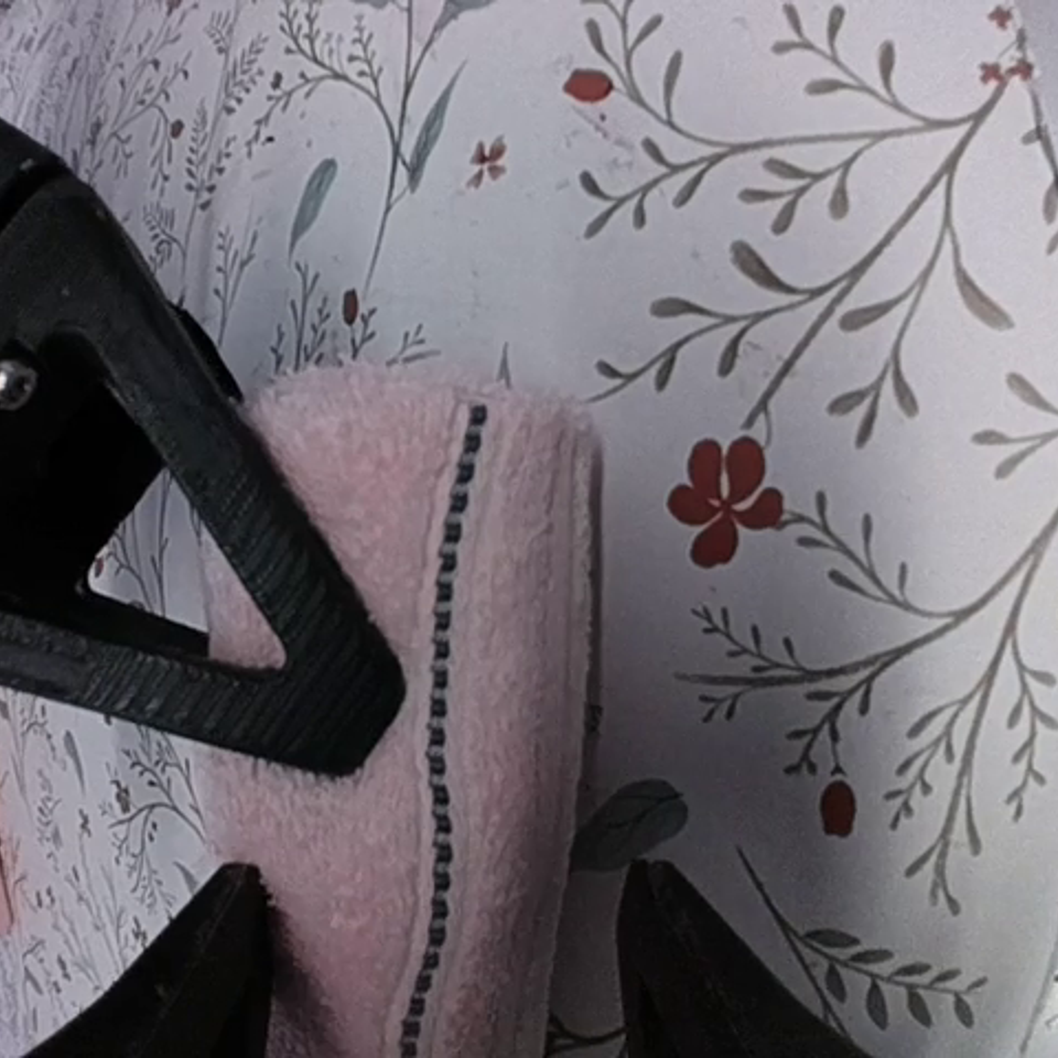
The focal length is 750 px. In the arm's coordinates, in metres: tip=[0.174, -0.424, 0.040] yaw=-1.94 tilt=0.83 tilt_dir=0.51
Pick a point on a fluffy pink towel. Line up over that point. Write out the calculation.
Fluffy pink towel: pixel (415, 869)
Going straight down, the gripper lands at: (447, 898)
Gap right in the picture ≈ 0.002 m
Gap up in the picture ≈ 0.007 m
Picture right, in the arm's axes = (cos(yaw), sin(yaw)) = (cos(-1.94), sin(-1.94)) = (-0.361, -0.933)
Picture up, in the arm's axes = (-sin(yaw), cos(yaw)) = (0.933, -0.361)
Move = gap right · picture right + gap up · picture up = 0.002 · (-0.361, -0.933) + 0.007 · (0.933, -0.361) = (0.006, -0.004) m
Target = tip + move = (0.174, -0.424) + (0.006, -0.004) = (0.180, -0.428) m
Distance to move = √(0.006² + (-0.004)²) = 0.007 m
Lined up before moving (within 0.02 m)? 0.007 < 0.02, so yes
